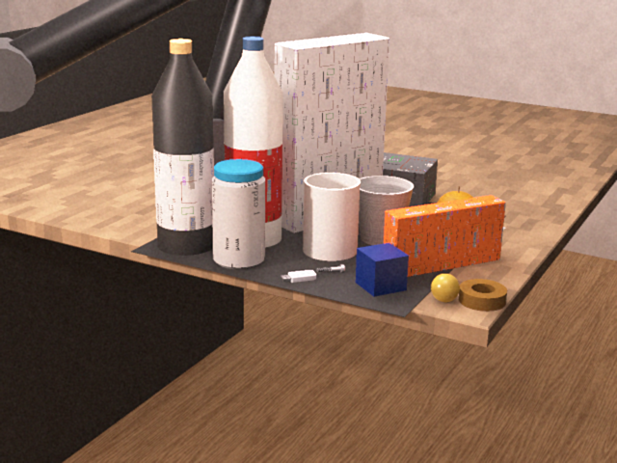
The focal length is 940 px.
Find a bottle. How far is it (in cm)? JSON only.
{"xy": [183, 155], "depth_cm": 135.0}
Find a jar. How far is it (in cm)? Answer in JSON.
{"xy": [238, 214], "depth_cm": 132.2}
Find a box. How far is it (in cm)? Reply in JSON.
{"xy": [330, 112], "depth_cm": 147.3}
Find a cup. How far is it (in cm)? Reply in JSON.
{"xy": [380, 204], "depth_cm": 141.9}
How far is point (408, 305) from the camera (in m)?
1.26
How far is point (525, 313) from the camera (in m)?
3.24
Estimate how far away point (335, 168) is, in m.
1.51
